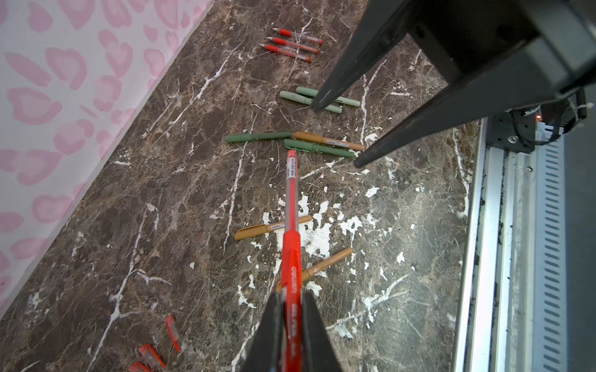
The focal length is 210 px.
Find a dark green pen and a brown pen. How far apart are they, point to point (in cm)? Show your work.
Dark green pen: at (245, 137), depth ≈ 42.8 cm
Brown pen: at (326, 264), depth ≈ 33.5 cm
Gap across the image ≈ 25.8 cm
Depth gap = 42.8 − 33.5 = 9.3 cm
Straight-line distance = √(gap across the image² + depth gap²) = √(25.8² + 9.3²) = 27.4 cm
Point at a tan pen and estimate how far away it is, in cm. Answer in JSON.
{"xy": [305, 136], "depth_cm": 41.1}
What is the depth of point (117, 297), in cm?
36.0
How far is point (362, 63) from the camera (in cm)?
10.8
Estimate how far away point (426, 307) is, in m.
0.31
